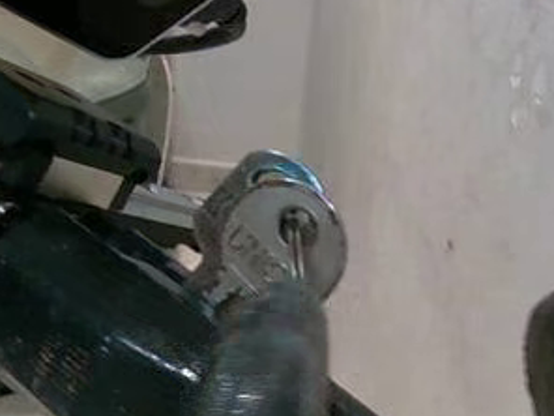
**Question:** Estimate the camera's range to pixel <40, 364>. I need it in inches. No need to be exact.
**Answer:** 5

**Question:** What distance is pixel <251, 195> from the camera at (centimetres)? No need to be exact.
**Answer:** 14

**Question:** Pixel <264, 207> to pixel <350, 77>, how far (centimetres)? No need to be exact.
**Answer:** 100

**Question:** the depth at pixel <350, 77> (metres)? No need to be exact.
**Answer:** 1.11

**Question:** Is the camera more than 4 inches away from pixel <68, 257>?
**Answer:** yes

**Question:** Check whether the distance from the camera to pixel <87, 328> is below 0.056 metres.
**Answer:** no

